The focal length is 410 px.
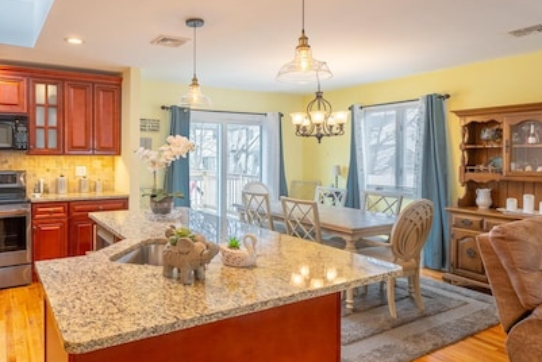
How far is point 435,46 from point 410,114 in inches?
63.1

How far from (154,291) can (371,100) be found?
5085mm

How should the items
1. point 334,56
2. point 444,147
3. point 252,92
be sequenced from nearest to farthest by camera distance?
1. point 334,56
2. point 444,147
3. point 252,92

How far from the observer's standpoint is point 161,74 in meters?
5.08

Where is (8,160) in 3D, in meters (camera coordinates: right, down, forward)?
(-2.96, -0.23, 4.30)

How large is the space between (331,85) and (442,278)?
2951 millimetres

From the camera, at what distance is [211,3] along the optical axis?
2740 millimetres

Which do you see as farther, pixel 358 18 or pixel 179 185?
pixel 179 185

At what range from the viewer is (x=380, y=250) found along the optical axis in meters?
3.87

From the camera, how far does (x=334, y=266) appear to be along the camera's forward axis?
1.98 metres

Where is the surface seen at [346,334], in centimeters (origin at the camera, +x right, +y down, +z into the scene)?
(55, 115, 328)

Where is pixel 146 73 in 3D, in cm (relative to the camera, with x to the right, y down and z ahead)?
(-158, -136, 502)

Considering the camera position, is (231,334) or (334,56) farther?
(334,56)

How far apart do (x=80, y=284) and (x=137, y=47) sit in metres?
2.82

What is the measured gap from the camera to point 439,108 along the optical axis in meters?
5.20

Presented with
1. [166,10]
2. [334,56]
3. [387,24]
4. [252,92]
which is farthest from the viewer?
[252,92]

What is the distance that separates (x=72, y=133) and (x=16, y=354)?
2.57 metres

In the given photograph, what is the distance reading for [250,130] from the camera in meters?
6.62

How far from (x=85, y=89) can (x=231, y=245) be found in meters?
3.54

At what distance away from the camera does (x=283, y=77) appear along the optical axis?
7.94ft

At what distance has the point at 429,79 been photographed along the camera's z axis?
539cm

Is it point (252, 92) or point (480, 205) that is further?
point (252, 92)

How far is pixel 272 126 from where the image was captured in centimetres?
667
